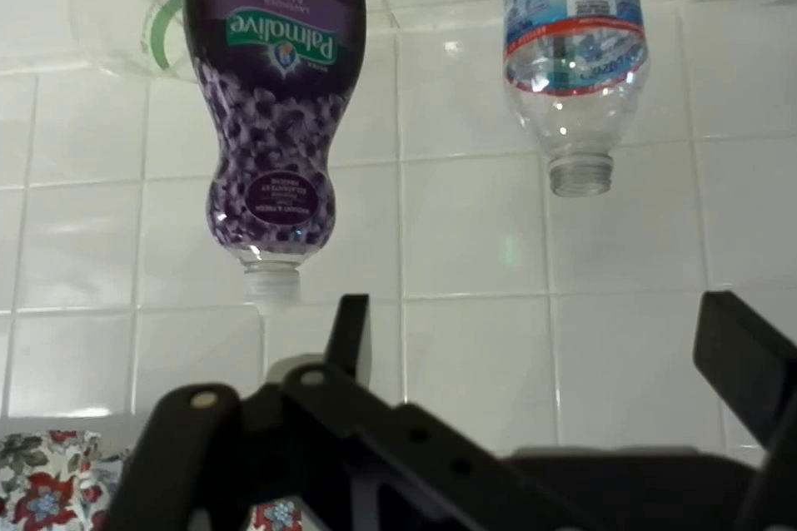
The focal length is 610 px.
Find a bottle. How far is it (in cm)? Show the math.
Location: (577, 55)
Opposite edges: (504, 65), (648, 61)
Size in pixels = √((648 − 504)² + (65 − 61)²) = 144 px
True size ≈ 5.8 cm
Depth = focal length × true size / size in pixels = 610 × 5.8 / 144 = 24.6 cm
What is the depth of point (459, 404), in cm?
43.9
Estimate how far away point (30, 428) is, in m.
0.49
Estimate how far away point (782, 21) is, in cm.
43.6
